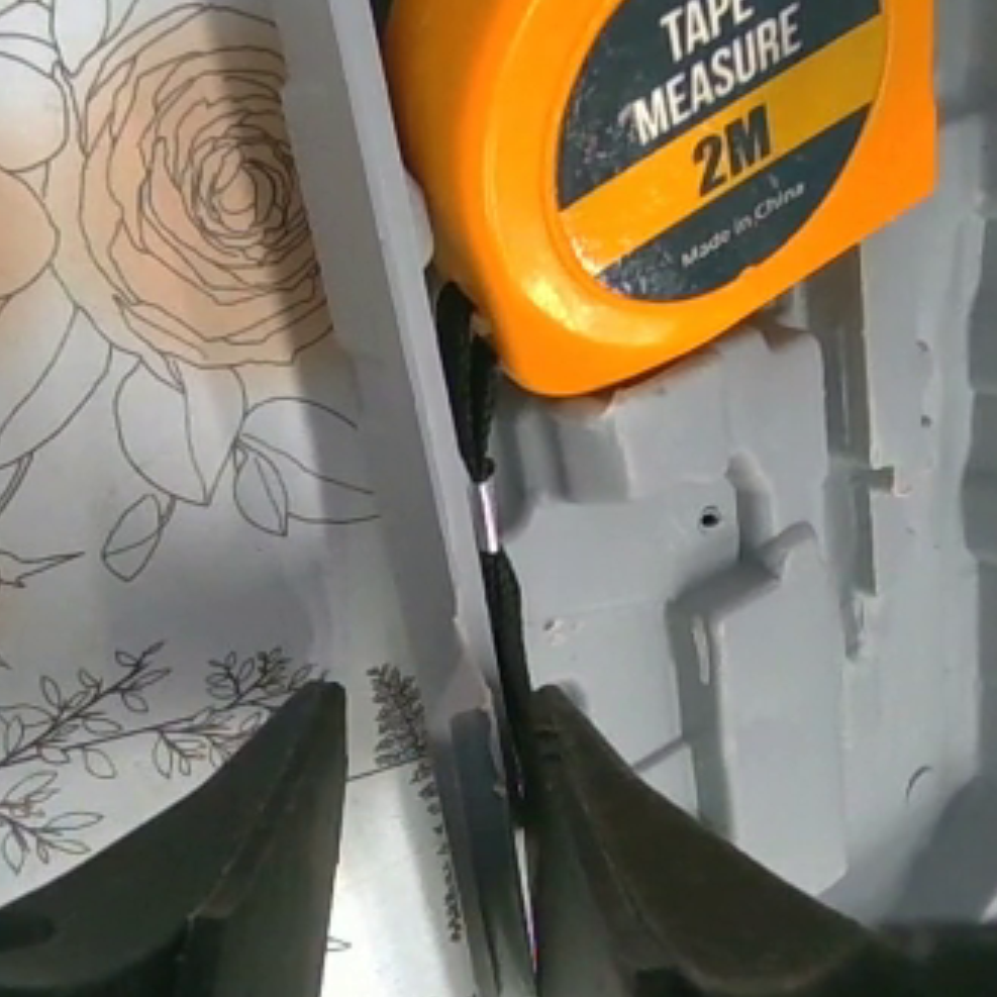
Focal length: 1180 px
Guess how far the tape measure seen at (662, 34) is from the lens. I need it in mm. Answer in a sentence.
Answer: It's about 110 millimetres away.
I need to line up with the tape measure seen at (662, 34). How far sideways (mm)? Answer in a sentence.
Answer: My estimate is 23 millimetres to the right.
